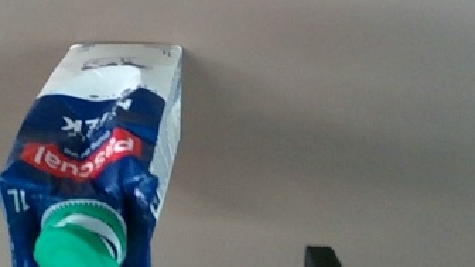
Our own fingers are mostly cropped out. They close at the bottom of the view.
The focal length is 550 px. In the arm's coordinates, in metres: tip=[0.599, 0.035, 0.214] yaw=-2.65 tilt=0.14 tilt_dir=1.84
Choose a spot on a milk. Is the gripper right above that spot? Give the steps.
Milk: at (94, 212)
Where the gripper would land: (156, 200)
Error right in the image ~ -0.021 m
Error up in the image ~ 0.001 m
Image right, in the arm's axes = (cos(yaw), sin(yaw)) = (cos(-2.65), sin(-2.65)) = (-0.882, -0.472)
Image up, in the arm's axes = (-sin(yaw), cos(yaw)) = (0.472, -0.882)
Move = error right * image right + error up * image up = -0.021 * (-0.882, -0.472) + 0.001 * (0.472, -0.882) = (0.019, 0.009) m
New position = tip + move = (0.599, 0.035) + (0.019, 0.009) = (0.618, 0.044) m
Distance to move = sqrt(0.019**2 + 0.009**2) = 0.021 m
Lined up (within 0.02 m)? 0.021 >= 0.02, so no
